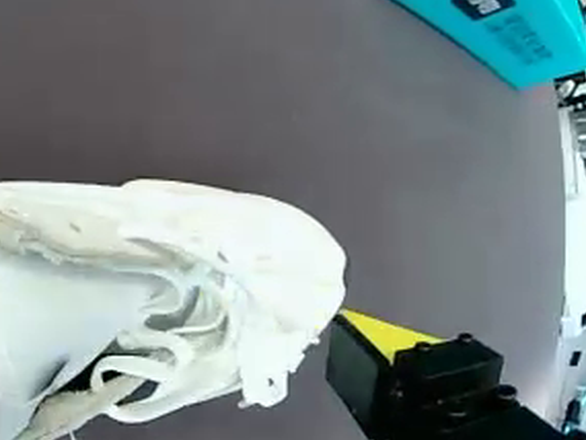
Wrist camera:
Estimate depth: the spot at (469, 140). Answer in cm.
About 44.9cm

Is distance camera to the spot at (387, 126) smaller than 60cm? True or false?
True

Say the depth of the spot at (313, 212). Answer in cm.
About 28.7cm

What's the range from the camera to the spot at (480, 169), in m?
About 0.462m

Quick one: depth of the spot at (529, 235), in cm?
About 58.2cm

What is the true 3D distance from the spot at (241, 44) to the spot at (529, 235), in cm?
About 52.9cm

